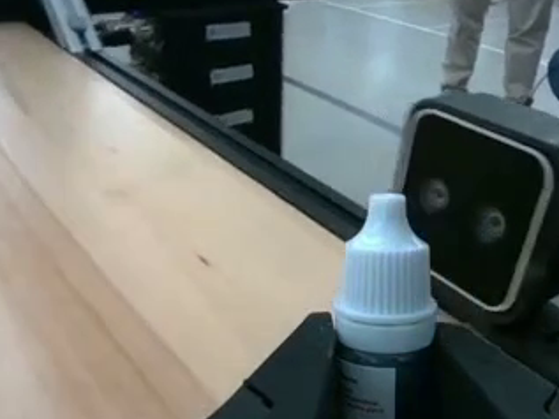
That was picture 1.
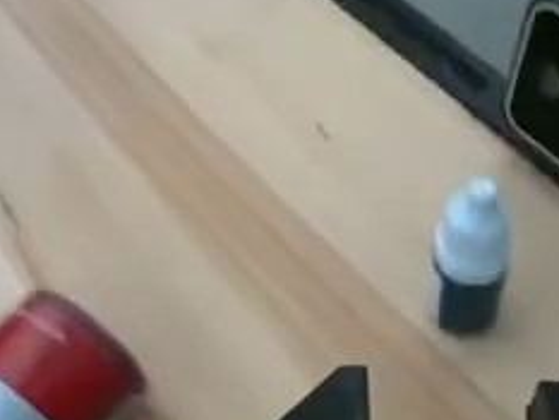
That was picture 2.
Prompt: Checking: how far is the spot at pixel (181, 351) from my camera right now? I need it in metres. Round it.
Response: 0.2

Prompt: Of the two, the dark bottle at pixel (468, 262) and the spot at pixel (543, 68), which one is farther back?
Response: spot at pixel (543, 68)

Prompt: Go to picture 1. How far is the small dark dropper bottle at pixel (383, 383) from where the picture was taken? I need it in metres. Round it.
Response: 0.1

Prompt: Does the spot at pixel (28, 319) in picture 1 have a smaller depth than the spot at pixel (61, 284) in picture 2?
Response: Yes.

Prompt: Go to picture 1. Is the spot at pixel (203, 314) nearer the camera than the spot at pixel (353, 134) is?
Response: Yes.

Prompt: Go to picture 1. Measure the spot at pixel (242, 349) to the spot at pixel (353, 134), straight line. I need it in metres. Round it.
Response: 2.2

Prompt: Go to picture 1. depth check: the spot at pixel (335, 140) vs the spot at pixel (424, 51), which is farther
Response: spot at pixel (424, 51)

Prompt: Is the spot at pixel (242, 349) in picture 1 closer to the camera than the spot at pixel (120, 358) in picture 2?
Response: Yes.

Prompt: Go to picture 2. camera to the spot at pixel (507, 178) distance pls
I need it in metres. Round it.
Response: 0.2

